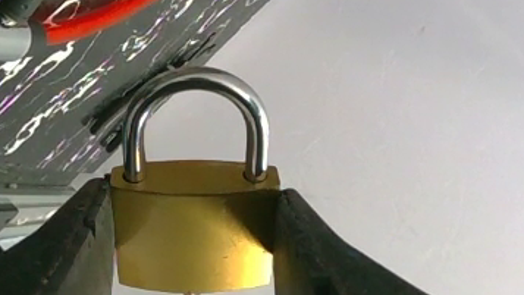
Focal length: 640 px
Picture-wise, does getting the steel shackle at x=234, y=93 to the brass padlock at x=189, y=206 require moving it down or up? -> Down.
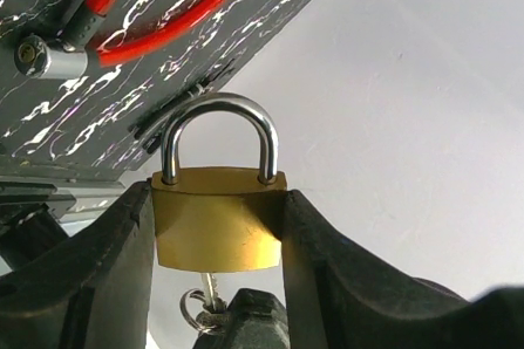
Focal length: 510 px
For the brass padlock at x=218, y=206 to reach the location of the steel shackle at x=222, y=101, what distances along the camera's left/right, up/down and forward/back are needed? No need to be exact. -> Right: 1 millimeter, up: 28 millimeters, back: 5 millimeters.
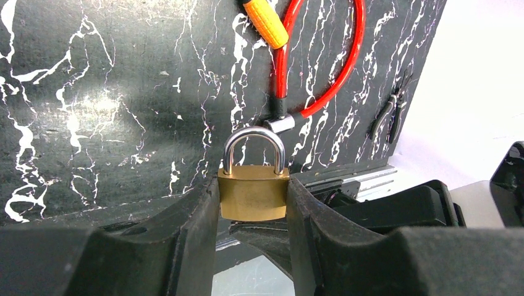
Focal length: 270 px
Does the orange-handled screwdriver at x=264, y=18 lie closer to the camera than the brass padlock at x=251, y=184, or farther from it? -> Farther.
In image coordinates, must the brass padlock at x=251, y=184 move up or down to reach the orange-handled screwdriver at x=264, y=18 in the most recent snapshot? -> Up.
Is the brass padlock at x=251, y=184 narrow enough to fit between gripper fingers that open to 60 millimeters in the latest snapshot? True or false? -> True.
